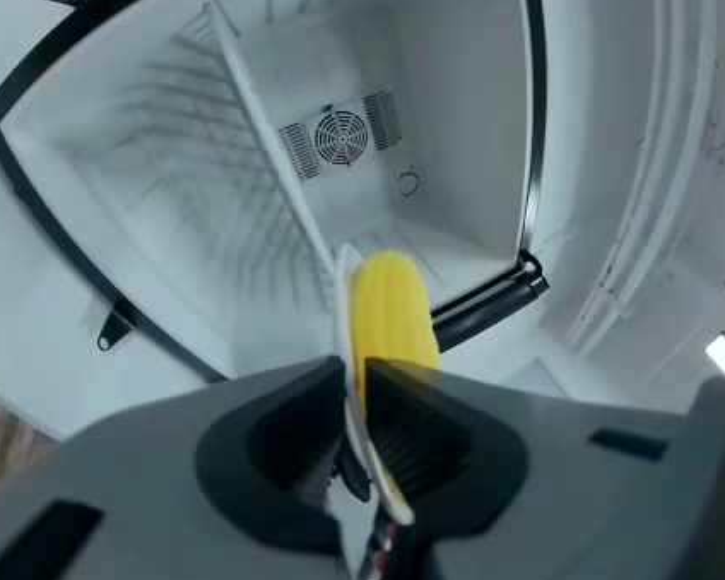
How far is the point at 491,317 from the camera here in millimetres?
324

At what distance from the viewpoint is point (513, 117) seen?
19.2 centimetres

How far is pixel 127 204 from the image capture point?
192 millimetres

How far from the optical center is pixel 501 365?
2.613 meters

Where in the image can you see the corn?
(392, 303)

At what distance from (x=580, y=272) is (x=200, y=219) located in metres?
2.873

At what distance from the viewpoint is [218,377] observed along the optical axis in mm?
302

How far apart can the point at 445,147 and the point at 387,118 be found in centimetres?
9.8

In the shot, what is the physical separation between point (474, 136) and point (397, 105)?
5.38 inches

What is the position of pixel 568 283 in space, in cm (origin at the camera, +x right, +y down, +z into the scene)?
(195.3, 1.8, 210.8)

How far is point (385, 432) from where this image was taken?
0.110 meters

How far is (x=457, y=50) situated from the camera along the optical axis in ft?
0.626

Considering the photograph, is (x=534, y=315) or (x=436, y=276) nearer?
(x=436, y=276)

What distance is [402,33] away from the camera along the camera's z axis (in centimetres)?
23.3

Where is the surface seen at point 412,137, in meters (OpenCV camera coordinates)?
(0.083, -0.239, 0.358)

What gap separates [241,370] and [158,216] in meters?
0.214

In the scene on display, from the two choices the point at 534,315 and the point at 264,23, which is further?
the point at 534,315

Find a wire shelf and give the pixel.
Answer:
(250, 163)

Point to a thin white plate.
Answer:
[344,283]

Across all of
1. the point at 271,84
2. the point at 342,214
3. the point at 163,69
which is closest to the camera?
the point at 163,69

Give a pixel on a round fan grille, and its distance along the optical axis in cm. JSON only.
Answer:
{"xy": [339, 134], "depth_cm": 31.5}
